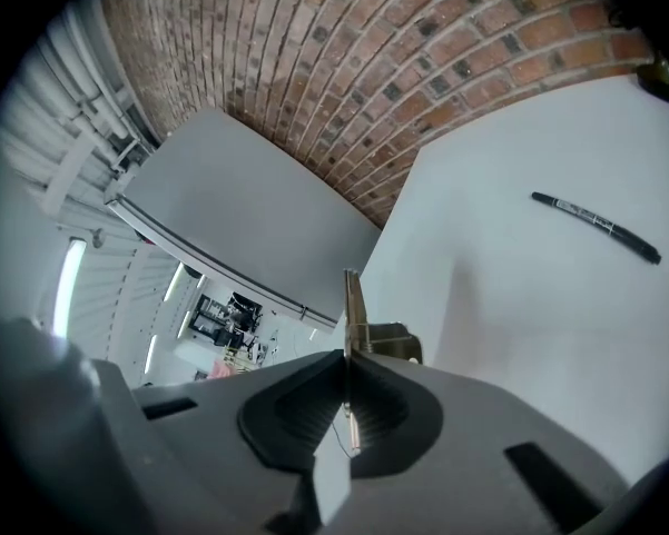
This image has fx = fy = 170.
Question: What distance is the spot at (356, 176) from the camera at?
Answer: 641 millimetres

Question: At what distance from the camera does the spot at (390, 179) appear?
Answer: 569 millimetres

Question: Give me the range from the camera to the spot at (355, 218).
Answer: 732 millimetres

